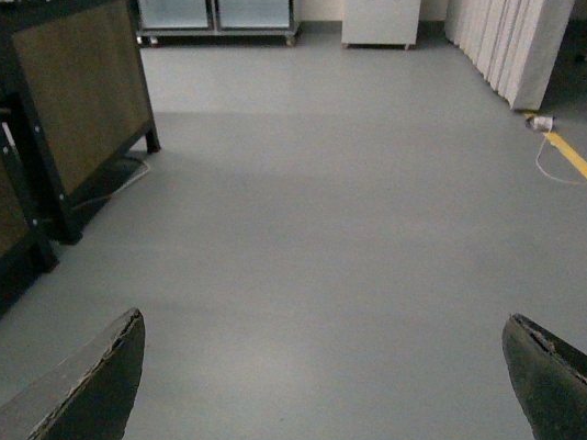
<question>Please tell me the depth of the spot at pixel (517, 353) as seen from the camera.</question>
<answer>Roughly 9.4 centimetres.</answer>
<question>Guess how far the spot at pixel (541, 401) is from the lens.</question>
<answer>It's roughly 8.6 centimetres from the lens.</answer>
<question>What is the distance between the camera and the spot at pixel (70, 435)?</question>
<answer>Approximately 7.0 centimetres.</answer>
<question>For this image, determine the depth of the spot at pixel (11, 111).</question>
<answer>The spot at pixel (11, 111) sits about 103.3 centimetres away.</answer>
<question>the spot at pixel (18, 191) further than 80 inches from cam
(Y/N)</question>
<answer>N</answer>
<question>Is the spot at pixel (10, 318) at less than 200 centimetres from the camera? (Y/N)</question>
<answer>Y</answer>
